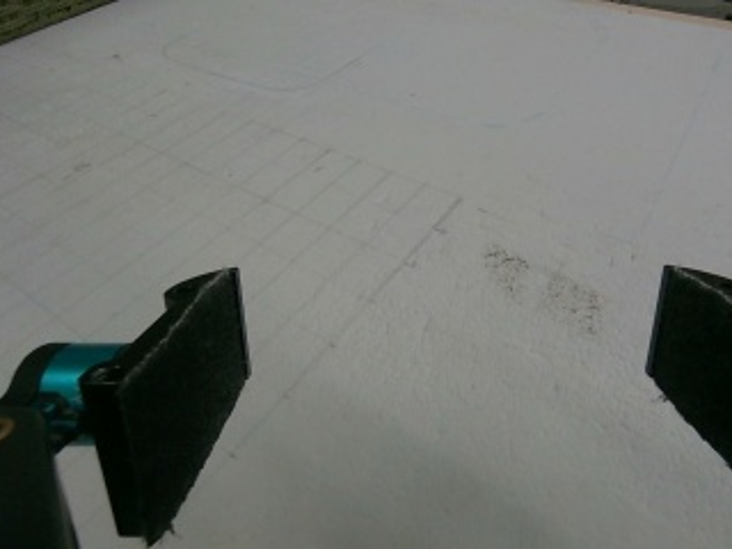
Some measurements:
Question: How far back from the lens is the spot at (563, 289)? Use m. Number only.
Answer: 0.183

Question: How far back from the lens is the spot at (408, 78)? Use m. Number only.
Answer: 0.309

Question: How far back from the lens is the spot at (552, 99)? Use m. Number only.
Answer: 0.278

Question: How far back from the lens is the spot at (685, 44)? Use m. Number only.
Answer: 0.313

